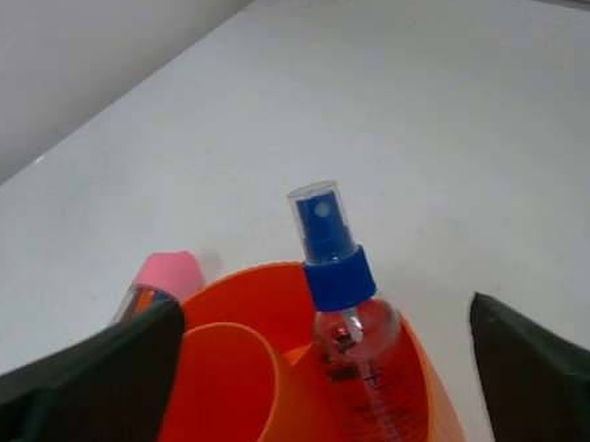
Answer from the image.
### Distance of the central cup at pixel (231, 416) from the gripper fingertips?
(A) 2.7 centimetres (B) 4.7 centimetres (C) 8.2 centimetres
C

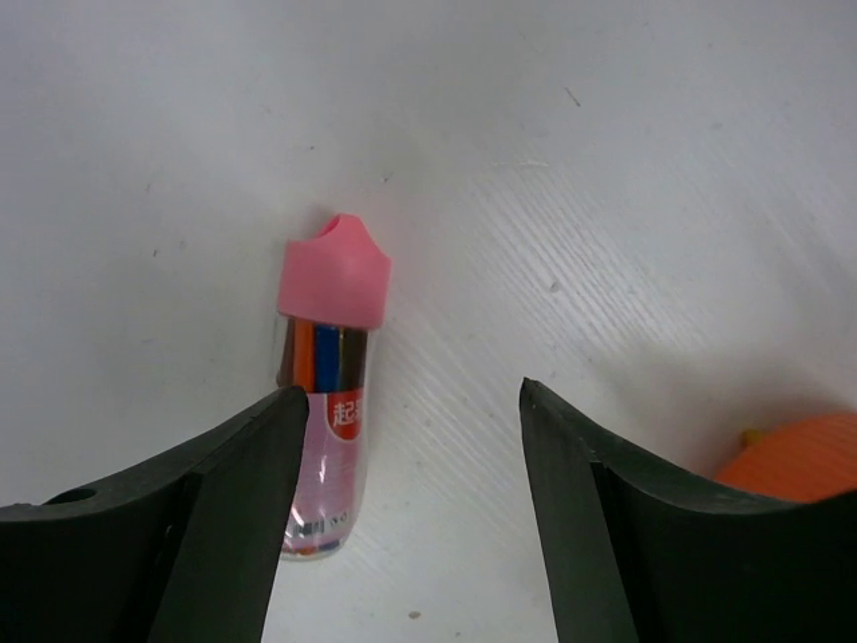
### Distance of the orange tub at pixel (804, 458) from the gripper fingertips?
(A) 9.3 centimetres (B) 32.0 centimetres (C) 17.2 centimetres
C

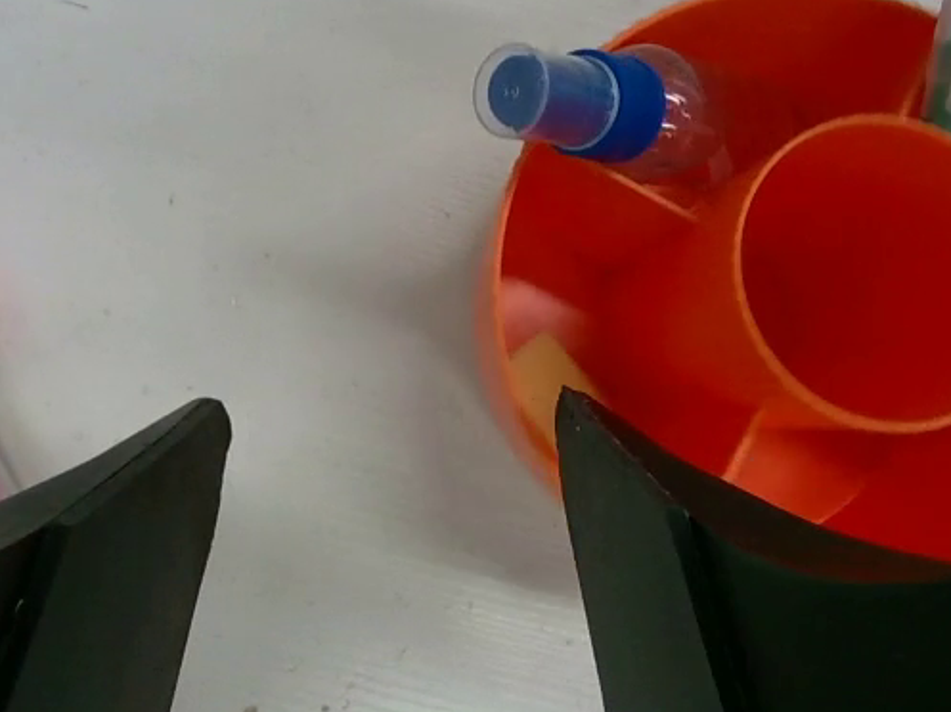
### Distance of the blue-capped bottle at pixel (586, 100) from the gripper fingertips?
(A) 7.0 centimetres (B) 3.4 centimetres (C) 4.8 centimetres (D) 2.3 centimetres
A

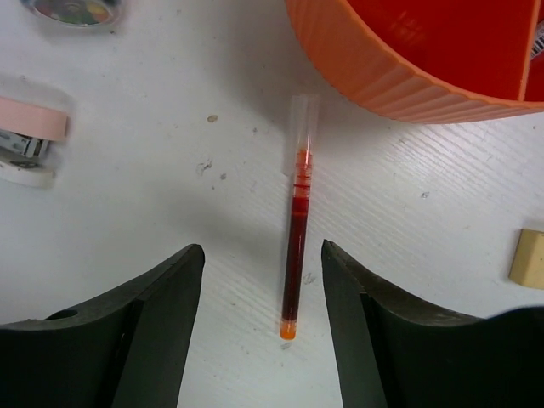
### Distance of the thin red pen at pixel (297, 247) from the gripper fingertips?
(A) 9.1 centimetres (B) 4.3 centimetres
B

